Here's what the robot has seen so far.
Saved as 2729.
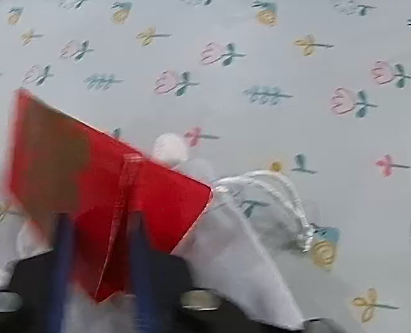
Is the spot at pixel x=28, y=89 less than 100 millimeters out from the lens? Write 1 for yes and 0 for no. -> 0
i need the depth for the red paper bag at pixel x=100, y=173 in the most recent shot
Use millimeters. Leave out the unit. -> 116
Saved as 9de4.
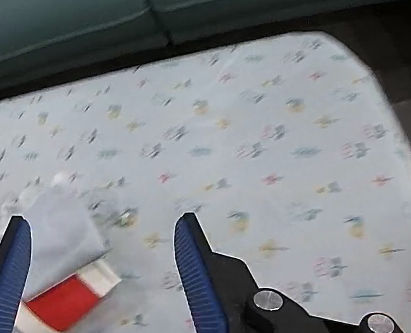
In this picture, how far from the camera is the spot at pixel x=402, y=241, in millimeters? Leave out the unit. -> 287
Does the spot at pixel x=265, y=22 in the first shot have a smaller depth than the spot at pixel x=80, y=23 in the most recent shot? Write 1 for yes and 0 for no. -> 1
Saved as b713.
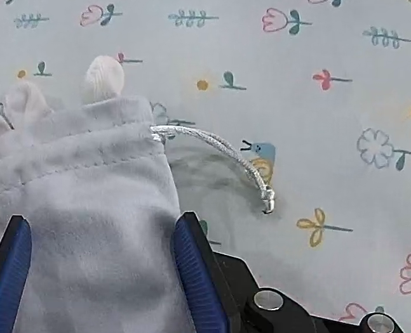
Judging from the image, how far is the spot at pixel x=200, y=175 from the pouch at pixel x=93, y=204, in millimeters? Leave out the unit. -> 55
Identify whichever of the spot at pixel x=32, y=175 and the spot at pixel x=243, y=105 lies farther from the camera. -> spot at pixel x=243, y=105
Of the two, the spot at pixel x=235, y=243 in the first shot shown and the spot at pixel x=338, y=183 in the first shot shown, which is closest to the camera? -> spot at pixel x=235, y=243 in the first shot shown
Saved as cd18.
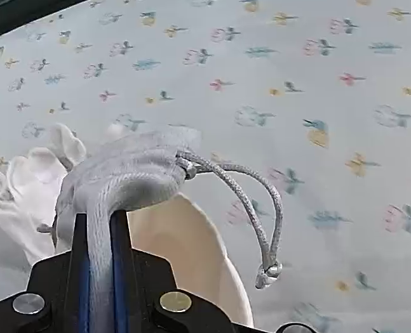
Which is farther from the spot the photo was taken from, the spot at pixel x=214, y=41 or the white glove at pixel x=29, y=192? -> spot at pixel x=214, y=41
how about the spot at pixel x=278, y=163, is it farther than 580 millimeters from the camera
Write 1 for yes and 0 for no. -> 0
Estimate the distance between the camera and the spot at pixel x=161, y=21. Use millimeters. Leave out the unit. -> 343
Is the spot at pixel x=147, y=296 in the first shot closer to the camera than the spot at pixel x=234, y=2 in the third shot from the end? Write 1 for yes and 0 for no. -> 1
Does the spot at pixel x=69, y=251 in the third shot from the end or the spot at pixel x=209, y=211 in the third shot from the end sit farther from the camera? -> spot at pixel x=209, y=211 in the third shot from the end
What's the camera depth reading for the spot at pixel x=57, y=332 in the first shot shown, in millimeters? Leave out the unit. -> 72
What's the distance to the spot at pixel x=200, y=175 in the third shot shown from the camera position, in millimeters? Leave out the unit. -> 159
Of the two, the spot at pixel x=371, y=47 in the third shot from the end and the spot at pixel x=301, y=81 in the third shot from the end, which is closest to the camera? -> spot at pixel x=301, y=81 in the third shot from the end
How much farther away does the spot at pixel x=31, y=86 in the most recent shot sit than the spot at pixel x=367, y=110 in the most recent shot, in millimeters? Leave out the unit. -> 109
